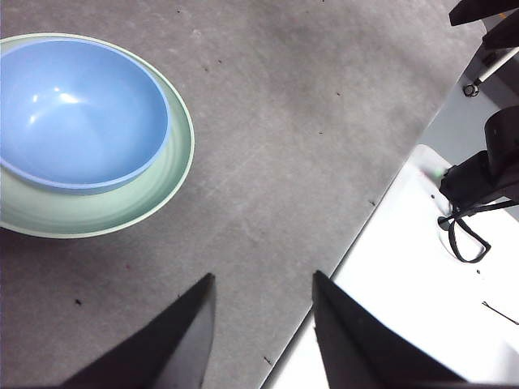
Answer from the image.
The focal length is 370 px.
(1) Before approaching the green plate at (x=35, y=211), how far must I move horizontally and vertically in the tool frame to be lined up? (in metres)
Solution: 0.161 to the left, 0.030 down
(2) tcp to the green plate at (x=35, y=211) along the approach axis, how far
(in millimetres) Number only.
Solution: 133
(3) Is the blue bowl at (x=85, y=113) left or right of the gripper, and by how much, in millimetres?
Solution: 156 to the left
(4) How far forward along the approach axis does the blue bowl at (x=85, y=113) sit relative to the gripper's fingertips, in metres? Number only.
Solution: 0.218
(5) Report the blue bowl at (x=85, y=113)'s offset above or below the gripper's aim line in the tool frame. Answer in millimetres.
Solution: 25 up
